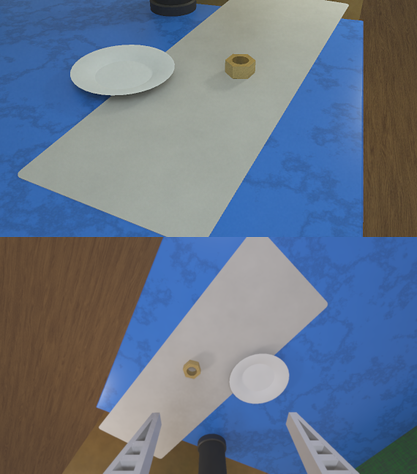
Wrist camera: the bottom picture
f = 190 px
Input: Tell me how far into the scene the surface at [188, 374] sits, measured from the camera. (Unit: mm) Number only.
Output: 463
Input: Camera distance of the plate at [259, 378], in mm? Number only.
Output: 486
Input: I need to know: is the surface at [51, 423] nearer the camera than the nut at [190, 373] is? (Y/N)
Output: N
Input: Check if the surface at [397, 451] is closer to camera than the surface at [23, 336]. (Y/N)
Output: Y
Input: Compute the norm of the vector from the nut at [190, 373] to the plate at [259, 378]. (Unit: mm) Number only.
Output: 177
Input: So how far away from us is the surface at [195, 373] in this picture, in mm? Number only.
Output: 466
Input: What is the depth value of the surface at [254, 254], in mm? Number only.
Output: 366
